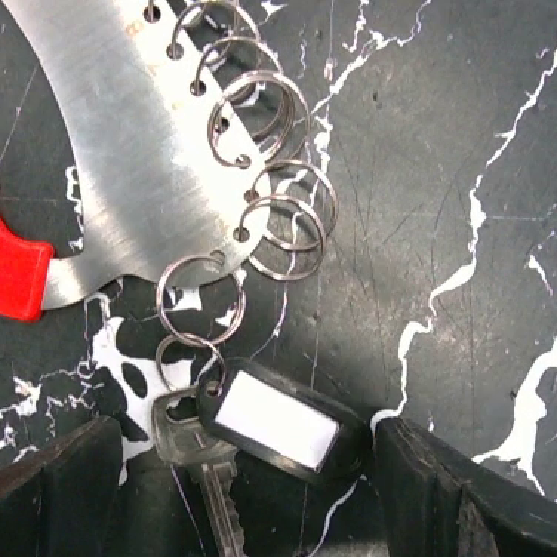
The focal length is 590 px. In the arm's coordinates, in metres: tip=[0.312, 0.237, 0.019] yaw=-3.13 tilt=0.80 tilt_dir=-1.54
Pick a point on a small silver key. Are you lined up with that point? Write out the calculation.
Small silver key: at (208, 482)
Where the gripper would land if lowered vertically: (248, 425)
Error right in the picture ≈ -0.010 m
Error up in the picture ≈ -0.015 m
Picture right, in the arm's axes = (cos(yaw), sin(yaw)) = (cos(-3.13), sin(-3.13)) = (-1.000, -0.012)
Picture up, in the arm's axes = (-sin(yaw), cos(yaw)) = (0.012, -1.000)
Move = error right × picture right + error up × picture up = -0.010 × (-1.000, -0.012) + (-0.015) × (0.012, -1.000) = (0.010, 0.015) m
Target = tip + move = (0.312, 0.237) + (0.010, 0.015) = (0.322, 0.252) m
Length of the move = √(0.010² + 0.015²) = 0.018 m
Lined up (within 0.02 m)? 0.018 < 0.02, so yes
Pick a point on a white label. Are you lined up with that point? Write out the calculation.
White label: at (276, 422)
Where the gripper would land if lowered vertically: (248, 425)
Error right in the picture ≈ 0.008 m
Error up in the picture ≈ 0.001 m
Picture right, in the arm's axes = (cos(yaw), sin(yaw)) = (cos(-3.13), sin(-3.13)) = (-1.000, -0.012)
Picture up, in the arm's axes = (-sin(yaw), cos(yaw)) = (0.012, -1.000)
Move = error right × picture right + error up × picture up = 0.008 × (-1.000, -0.012) + 0.001 × (0.012, -1.000) = (-0.008, -0.001) m
Target = tip + move = (0.312, 0.237) + (-0.008, -0.001) = (0.304, 0.236) m
Length of the move = √((-0.008)² + (-0.001)²) = 0.008 m
Lined up (within 0.02 m)? 0.008 < 0.02, so yes
